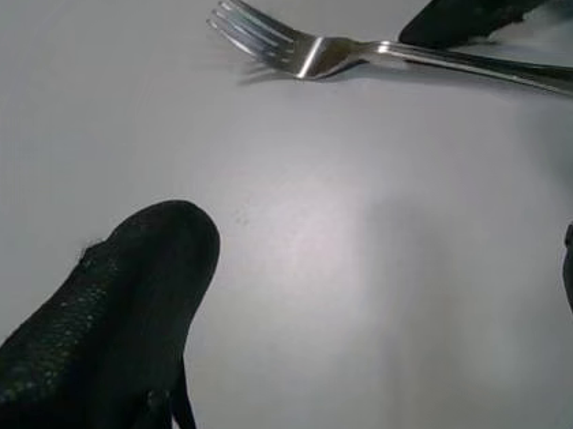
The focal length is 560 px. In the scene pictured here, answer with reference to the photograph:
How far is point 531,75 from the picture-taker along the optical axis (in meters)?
0.21

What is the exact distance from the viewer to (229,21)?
0.26m

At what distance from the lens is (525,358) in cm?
15.9

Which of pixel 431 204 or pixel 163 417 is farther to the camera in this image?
pixel 431 204

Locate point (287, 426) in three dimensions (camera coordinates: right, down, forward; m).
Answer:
(0.001, 0.063, 0.167)

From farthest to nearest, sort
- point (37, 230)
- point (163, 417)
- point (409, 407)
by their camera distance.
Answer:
point (37, 230)
point (409, 407)
point (163, 417)

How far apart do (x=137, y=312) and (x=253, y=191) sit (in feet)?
0.47

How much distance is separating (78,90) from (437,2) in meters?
0.17

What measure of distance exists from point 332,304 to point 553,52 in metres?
0.14

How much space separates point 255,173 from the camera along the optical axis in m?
0.22

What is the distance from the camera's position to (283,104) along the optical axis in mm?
234

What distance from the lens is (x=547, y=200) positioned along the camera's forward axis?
0.18 metres

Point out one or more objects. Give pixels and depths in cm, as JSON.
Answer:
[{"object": "fork", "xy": [446, 60], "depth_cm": 22.0}]

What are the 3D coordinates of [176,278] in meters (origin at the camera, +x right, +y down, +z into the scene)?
(-0.016, 0.009, 0.085)

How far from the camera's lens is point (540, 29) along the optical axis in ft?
0.71

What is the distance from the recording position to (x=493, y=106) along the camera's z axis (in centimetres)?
20.6

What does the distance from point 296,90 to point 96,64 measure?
0.353 ft

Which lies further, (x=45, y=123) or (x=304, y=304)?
(x=45, y=123)
